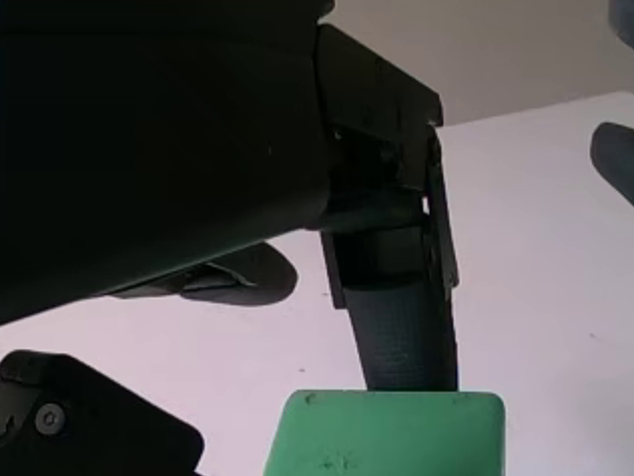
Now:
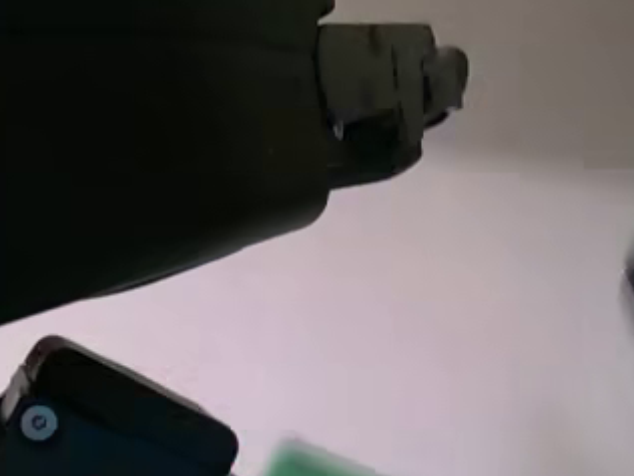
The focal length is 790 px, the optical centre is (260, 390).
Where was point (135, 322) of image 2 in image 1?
[135, 373]
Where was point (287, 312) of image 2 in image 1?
[282, 313]
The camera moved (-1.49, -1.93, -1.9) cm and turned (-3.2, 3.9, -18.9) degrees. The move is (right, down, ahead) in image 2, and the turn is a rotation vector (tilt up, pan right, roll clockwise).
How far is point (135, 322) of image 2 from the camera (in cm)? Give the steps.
Match in image 1: (135, 373)
Lens distortion: small
With the camera's turn undone = (135, 373) rotated by (3.2, -3.9, 18.9) degrees = (99, 280)
Parallax in y = 280 - 322 = -42 px
Pixels from centre = 280 - 390 = -110 px
Depth = (focal length * move down - pixels from centre * move ahead) / parallax = (790 * (-1.93) - (-110) * (-1.9)) / (-42) = (-1524.7 - 209) / (-42) = -1733.7 / (-42) = 41.3 cm
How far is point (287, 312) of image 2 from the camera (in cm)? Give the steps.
Match in image 1: (282, 313)
Lens distortion: small
With the camera's turn undone = (282, 313) rotated by (3.2, -3.9, 18.9) degrees = (260, 272)
Parallax in y = 272 - 312 = -40 px
Pixels from centre = 272 - 390 = -118 px
Depth = (focal length * move down - pixels from centre * move ahead) / parallax = (790 * (-1.93) - (-118) * (-1.9)) / (-40) = (-1524.7 - 224.2) / (-40) = -1748.9 / (-40) = 43.7 cm
